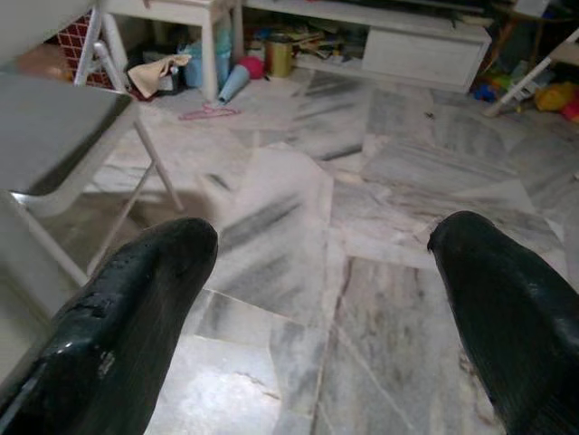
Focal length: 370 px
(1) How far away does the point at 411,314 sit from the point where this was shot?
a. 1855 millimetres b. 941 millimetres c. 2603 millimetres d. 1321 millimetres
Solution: b
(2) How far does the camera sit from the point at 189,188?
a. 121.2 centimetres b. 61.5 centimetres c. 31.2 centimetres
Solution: a
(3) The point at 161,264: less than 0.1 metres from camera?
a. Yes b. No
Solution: a
